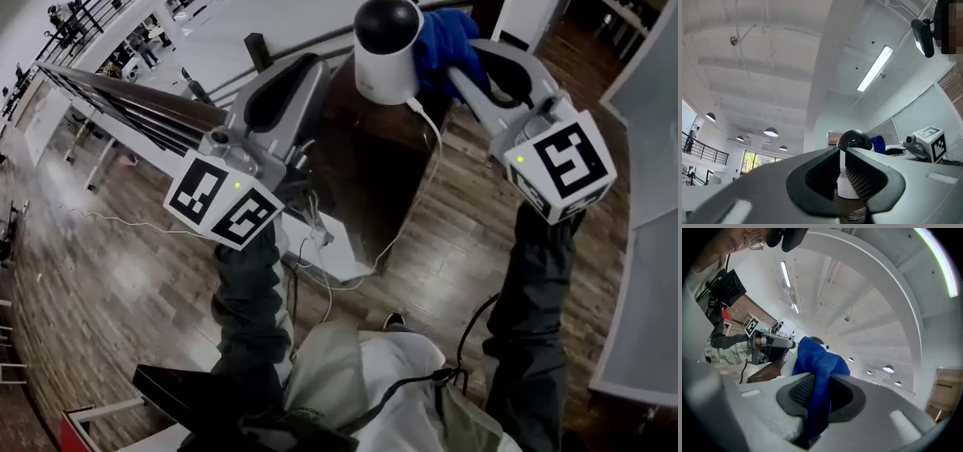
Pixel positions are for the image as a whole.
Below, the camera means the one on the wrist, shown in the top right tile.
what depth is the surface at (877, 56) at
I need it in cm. about 136.9 cm
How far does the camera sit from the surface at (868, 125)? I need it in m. about 2.940 m
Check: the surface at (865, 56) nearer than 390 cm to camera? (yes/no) yes
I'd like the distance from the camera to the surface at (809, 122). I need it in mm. about 1877 mm
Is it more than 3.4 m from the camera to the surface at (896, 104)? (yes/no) no
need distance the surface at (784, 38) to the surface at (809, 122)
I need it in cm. about 207.4 cm
